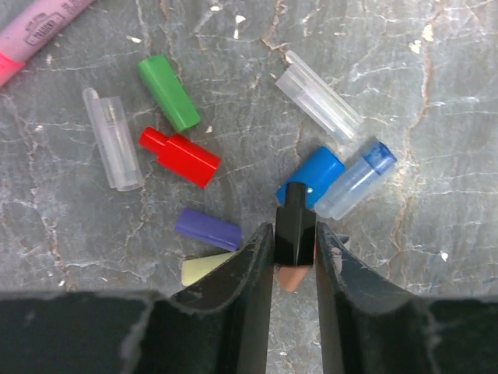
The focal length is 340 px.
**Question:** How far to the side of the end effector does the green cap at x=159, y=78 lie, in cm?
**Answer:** 5.3 centimetres to the left

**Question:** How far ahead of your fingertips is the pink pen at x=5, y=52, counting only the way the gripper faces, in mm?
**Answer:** 39 millimetres

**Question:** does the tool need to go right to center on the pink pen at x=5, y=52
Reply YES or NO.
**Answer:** NO

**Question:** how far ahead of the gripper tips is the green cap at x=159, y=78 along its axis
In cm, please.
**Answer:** 3.6 centimetres

